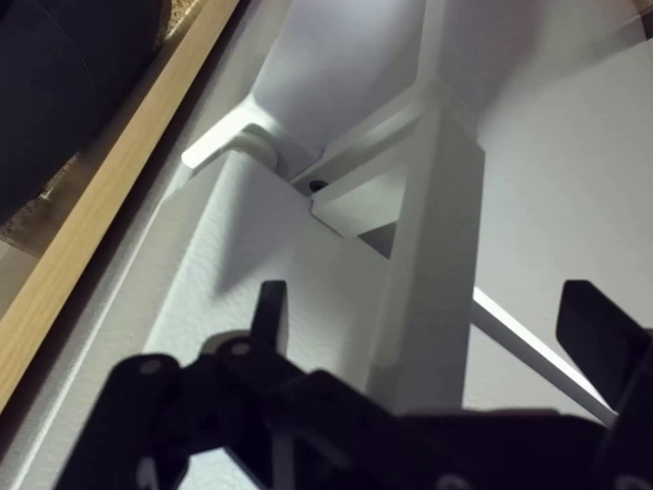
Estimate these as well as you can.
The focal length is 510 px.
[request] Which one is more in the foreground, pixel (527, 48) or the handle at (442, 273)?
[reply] The handle at (442, 273).
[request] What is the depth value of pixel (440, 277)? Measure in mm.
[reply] 141 mm.
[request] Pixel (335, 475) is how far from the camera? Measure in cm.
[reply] 8.2 cm.
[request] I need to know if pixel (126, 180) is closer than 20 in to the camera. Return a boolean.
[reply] True
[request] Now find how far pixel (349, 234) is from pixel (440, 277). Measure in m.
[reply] 0.080 m.
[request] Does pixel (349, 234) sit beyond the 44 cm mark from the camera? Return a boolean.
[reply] False
